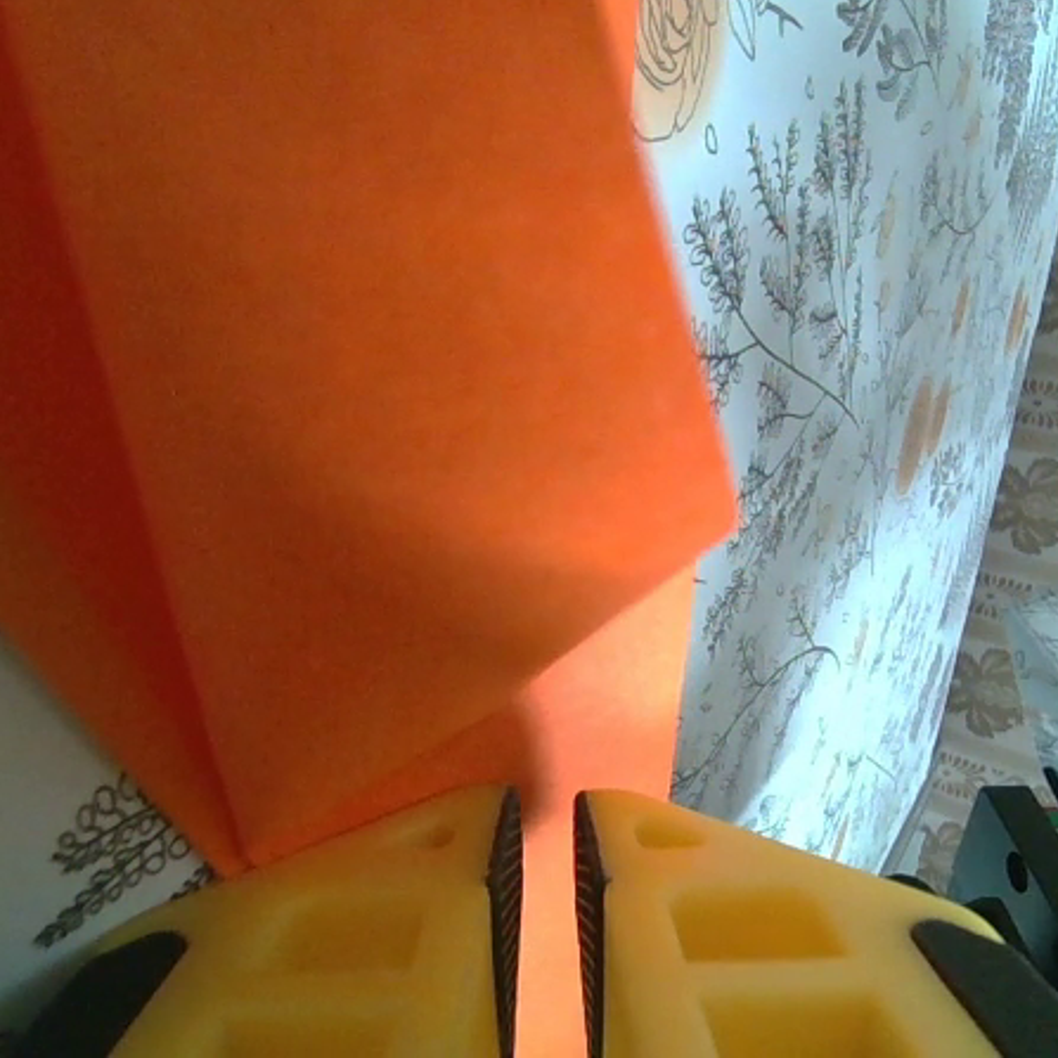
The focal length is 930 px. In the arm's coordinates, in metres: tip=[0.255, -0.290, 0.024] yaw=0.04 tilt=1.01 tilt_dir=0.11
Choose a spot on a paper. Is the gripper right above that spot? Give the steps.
Paper: pixel (308, 349)
Going straight down, the gripper lands at: (513, 814)
Offset right in the image ≈ -0.018 m
Offset up in the image ≈ 0.053 m
Image right, in the arm's axes = (cos(yaw), sin(yaw)) = (cos(0.04), sin(0.04)) = (0.999, 0.040)
Image up, in the arm's axes = (-sin(yaw), cos(yaw)) = (-0.040, 0.999)
Move = offset right · image right + offset up · image up = -0.018 · (0.999, 0.040) + 0.053 · (-0.040, 0.999) = (-0.020, 0.052) m
New position = tip + move = (0.255, -0.290) + (-0.020, 0.052) = (0.235, -0.238) m
Distance to move = √((-0.020)² + 0.052²) = 0.056 m
Lined up (within 0.02 m)? 0.056 ≥ 0.02, so no
